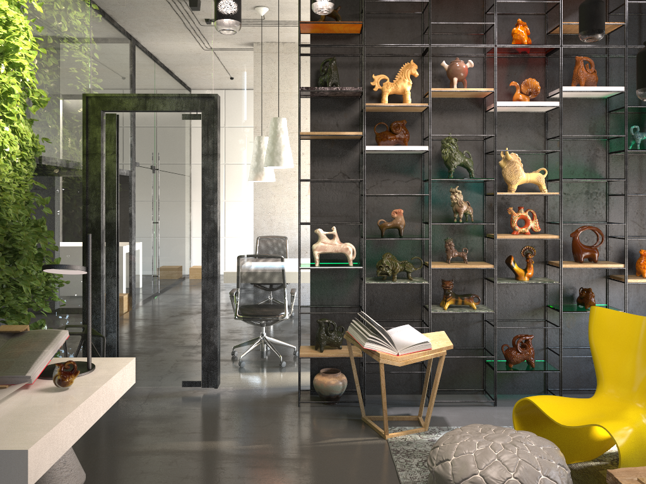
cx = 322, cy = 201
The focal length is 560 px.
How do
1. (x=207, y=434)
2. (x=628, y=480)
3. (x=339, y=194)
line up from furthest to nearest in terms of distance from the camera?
(x=339, y=194) > (x=207, y=434) > (x=628, y=480)

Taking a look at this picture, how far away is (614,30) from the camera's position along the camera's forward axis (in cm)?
439

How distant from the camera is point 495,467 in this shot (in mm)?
2557

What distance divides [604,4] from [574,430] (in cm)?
246

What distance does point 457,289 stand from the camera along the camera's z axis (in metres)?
4.50

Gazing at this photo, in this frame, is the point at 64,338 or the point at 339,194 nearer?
the point at 64,338

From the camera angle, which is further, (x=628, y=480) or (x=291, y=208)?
(x=291, y=208)

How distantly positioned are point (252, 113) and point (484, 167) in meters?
1.93

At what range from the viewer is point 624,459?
2.72m

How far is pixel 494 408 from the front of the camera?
13.7ft

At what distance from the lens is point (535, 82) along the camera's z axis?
172 inches

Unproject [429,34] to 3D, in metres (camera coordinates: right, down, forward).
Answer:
(0.80, -1.27, 4.22)

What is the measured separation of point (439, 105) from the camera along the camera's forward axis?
4.49 meters

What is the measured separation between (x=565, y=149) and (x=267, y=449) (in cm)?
320

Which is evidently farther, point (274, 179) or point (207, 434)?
point (274, 179)

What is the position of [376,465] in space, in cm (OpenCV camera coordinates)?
(32, 156, 329)

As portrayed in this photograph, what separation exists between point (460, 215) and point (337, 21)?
174cm

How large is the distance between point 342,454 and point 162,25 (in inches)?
138

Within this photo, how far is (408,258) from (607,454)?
186 centimetres

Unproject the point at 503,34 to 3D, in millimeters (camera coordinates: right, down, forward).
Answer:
(1453, -1350, 4500)

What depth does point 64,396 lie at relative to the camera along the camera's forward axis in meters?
2.12

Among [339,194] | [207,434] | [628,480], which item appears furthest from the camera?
[339,194]

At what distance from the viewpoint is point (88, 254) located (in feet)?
7.96
